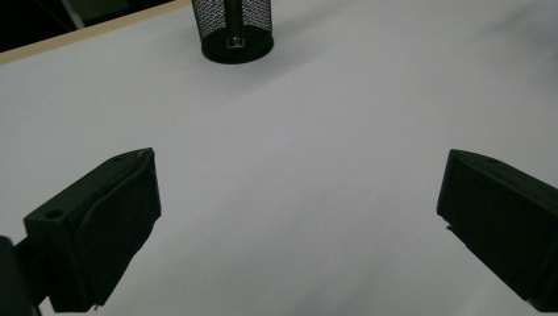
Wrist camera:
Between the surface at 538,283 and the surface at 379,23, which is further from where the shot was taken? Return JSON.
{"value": "surface at 379,23"}

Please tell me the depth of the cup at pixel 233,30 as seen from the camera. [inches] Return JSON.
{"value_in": 11.0}

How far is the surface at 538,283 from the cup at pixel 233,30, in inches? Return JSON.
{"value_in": 11.1}

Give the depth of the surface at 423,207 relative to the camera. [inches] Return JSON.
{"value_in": 7.0}

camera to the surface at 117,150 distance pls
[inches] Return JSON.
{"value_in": 8.7}

